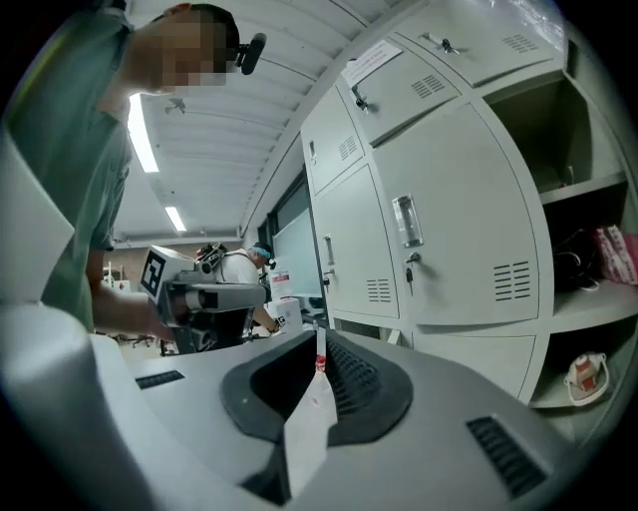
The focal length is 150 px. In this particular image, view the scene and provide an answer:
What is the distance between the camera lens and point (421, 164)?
245mm

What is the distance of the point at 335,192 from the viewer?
479 millimetres

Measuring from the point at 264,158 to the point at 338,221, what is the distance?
7.284 feet

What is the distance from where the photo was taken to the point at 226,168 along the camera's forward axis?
1.957 meters

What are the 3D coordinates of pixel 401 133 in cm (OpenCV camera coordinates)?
(19.3, -29.1, 27.1)

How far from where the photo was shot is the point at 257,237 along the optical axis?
3987 millimetres

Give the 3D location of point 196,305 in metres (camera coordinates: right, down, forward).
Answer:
(-0.152, 0.061, 0.152)

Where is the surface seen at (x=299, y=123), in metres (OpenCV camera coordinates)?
(-0.219, -1.473, 1.341)

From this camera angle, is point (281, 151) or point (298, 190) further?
point (298, 190)

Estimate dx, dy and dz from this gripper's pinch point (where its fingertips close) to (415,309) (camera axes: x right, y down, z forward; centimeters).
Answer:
(20.7, 5.9, 16.9)

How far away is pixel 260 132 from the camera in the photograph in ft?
4.943

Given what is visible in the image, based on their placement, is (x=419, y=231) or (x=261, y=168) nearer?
(x=419, y=231)

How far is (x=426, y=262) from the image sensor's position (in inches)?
10.14

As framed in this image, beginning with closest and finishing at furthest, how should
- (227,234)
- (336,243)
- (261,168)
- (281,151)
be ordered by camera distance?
(336,243) < (281,151) < (261,168) < (227,234)

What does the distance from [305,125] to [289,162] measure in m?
1.439

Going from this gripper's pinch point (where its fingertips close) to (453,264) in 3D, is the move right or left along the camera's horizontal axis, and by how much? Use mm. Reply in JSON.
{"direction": "right", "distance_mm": 247}

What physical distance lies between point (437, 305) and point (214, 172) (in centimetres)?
294.3

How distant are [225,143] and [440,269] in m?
2.448

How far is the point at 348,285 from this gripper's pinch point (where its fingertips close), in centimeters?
36.9

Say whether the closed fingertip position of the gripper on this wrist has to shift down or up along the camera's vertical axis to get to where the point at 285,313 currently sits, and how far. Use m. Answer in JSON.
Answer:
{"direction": "down", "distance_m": 0.555}

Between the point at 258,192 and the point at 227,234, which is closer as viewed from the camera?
the point at 258,192

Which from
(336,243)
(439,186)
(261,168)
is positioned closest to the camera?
(439,186)

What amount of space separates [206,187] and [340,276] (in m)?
3.045

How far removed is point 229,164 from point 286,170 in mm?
910

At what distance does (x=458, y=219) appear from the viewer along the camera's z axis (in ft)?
0.681

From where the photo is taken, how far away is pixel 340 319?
20.80 inches

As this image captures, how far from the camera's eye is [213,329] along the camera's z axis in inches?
7.56
